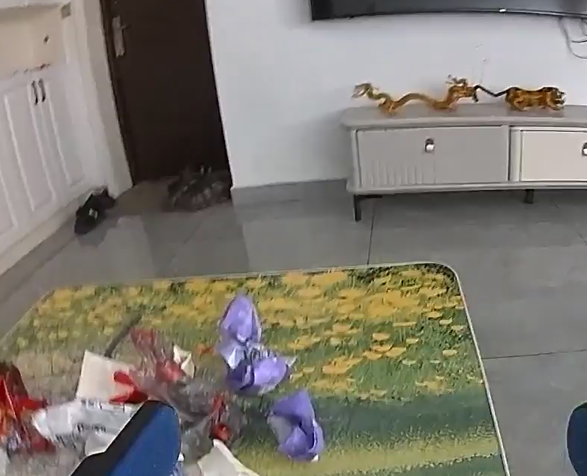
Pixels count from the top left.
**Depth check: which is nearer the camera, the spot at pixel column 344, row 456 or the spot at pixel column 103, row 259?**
spot at pixel column 344, row 456

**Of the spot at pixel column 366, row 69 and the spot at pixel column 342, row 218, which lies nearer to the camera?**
spot at pixel column 342, row 218

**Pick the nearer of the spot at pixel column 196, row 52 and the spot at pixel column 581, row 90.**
spot at pixel column 581, row 90

